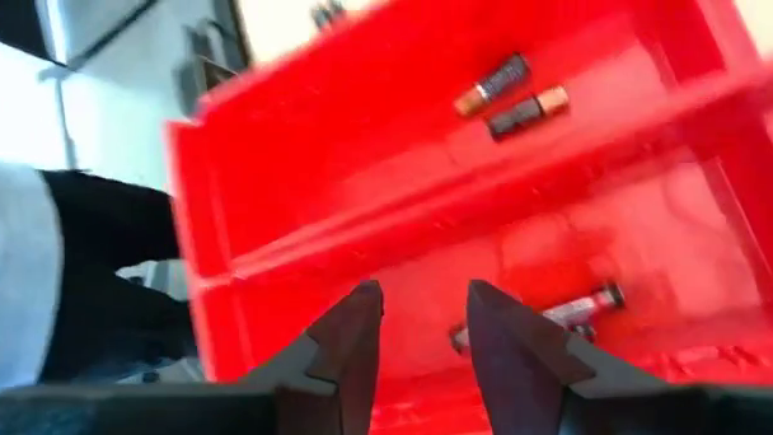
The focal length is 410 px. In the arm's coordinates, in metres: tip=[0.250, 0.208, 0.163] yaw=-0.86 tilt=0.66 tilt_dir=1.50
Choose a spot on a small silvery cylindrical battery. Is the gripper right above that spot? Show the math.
Small silvery cylindrical battery: at (581, 305)
Going straight down, the gripper lands at: (535, 277)
Offset right in the image ≈ 0.025 m
Offset up in the image ≈ -0.015 m
Image right, in the arm's axes = (cos(yaw), sin(yaw)) = (cos(-0.86), sin(-0.86)) = (0.652, -0.758)
Image up, in the arm's axes = (-sin(yaw), cos(yaw)) = (0.758, 0.652)
Move = offset right × image right + offset up × image up = 0.025 × (0.652, -0.758) + (-0.015) × (0.758, 0.652) = (0.005, -0.029) m
Goal = tip + move = (0.250, 0.208) + (0.005, -0.029) = (0.255, 0.179) m
Length of the move = √(0.005² + (-0.029)²) = 0.029 m
Lined up (within 0.02 m)? 0.029 ≥ 0.02, so no
